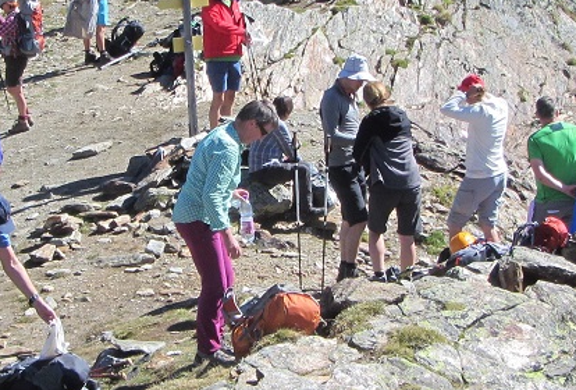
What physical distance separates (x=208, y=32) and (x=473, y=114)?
3992 millimetres

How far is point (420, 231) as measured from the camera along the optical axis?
12.8 metres

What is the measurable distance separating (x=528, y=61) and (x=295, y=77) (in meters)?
4.56

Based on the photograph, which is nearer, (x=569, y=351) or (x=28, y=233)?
(x=569, y=351)

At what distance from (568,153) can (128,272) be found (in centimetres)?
454

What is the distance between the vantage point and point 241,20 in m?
13.8

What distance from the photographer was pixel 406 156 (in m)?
10.1

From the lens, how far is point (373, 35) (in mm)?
18365

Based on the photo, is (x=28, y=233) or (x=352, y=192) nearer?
(x=352, y=192)

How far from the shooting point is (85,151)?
1605 centimetres

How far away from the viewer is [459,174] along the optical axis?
14915 millimetres

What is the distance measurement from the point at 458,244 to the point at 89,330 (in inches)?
137

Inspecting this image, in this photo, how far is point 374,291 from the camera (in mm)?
9172

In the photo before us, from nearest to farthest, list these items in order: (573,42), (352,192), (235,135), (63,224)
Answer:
(235,135) → (352,192) → (63,224) → (573,42)

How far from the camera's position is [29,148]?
55.0ft

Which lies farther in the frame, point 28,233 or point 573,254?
point 28,233

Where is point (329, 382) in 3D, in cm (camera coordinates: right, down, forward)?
(28, 125, 774)

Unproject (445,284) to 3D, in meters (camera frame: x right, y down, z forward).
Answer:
(1.27, 0.72, 9.30)

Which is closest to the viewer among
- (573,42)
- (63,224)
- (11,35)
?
(63,224)

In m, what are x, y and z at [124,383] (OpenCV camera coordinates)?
(-1.21, 1.40, 8.56)

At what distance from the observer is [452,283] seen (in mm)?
9341

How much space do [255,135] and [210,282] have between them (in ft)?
3.86

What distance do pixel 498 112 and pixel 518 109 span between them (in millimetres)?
7620
